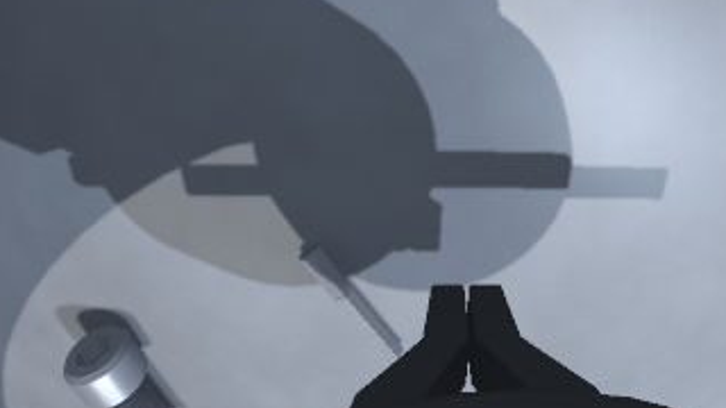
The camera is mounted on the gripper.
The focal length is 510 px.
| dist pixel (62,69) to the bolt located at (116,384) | 10.3 cm |
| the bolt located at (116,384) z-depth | 15.4 cm |
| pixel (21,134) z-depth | 13.9 cm |
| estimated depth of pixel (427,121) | 12.3 cm |
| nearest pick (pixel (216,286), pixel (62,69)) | Pixel (62,69) |
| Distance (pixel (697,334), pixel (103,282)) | 21.4 cm |
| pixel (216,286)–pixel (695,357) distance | 17.4 cm |
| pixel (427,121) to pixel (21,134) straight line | 12.8 cm |
